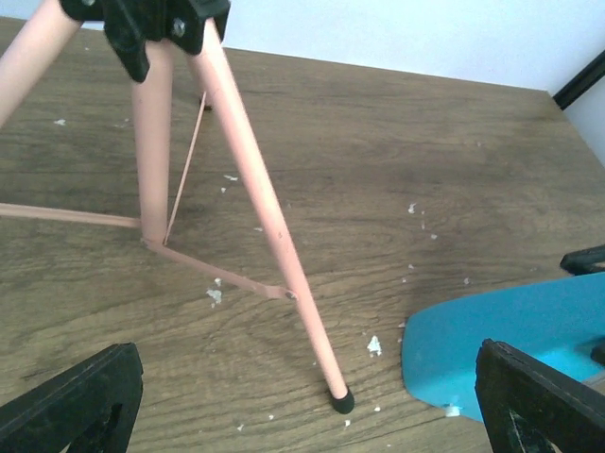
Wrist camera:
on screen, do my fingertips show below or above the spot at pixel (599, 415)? In the image, the fingertips are above the spot at pixel (599, 415).
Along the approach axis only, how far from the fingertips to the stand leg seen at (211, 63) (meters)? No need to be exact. Around 0.09 m to go.
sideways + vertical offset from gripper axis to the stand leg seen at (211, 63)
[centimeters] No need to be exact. Move 4 cm to the left and 7 cm up.
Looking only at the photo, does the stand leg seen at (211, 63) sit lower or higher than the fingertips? The stand leg seen at (211, 63) is higher in the photo.
